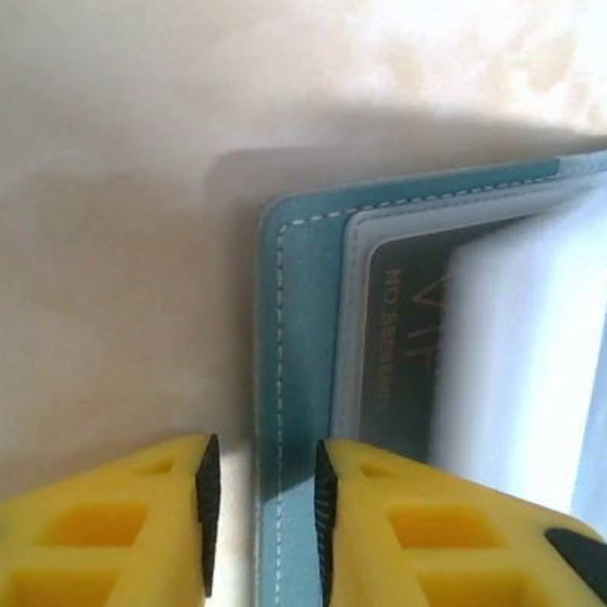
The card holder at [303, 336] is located 2.4cm from the end effector's fingertips.
